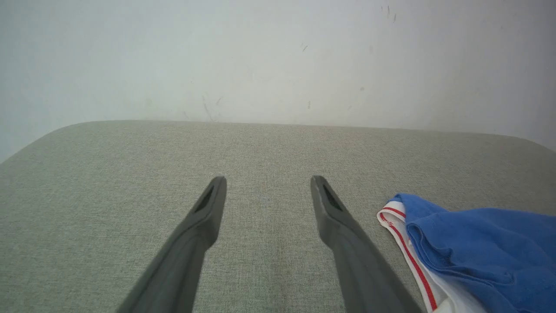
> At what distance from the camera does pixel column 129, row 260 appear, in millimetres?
It's 184 mm away.
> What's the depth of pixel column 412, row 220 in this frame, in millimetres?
The depth is 205 mm.
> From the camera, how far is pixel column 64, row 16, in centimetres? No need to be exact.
Pixel column 64, row 16 sits about 43 cm away.
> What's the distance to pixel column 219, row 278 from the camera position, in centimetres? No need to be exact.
It's 18 cm away.
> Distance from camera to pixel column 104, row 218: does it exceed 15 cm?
Yes.
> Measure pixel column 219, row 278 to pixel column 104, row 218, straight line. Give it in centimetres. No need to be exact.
Just about 14 cm.
